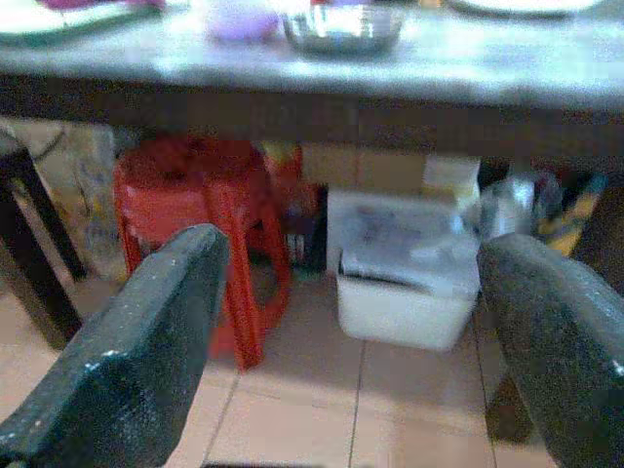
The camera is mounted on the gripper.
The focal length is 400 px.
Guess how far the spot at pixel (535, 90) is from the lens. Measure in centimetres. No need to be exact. 39 centimetres
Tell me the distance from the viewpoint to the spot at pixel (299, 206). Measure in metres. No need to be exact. 1.15 metres
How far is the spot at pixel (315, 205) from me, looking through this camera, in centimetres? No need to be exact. 115 centimetres
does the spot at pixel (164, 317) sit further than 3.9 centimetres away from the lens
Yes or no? yes
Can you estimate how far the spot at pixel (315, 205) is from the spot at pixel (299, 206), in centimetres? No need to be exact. 4 centimetres
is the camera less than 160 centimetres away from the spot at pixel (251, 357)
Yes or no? yes
